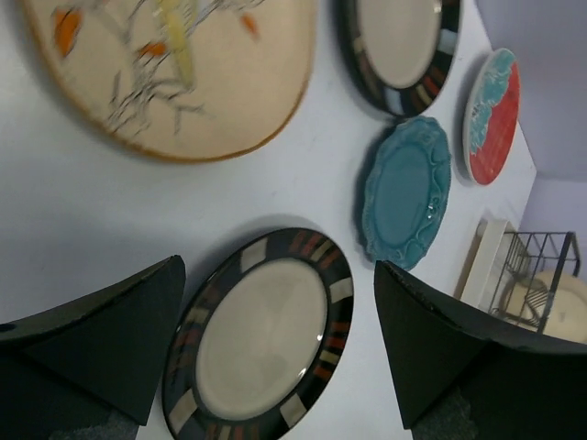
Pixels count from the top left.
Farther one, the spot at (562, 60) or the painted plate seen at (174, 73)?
the spot at (562, 60)

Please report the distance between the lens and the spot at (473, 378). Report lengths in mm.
67 mm

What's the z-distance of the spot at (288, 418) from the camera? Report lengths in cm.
37.4 cm

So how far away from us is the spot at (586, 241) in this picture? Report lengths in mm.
855 mm

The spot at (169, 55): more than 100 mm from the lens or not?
yes

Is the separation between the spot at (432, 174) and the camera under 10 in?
no

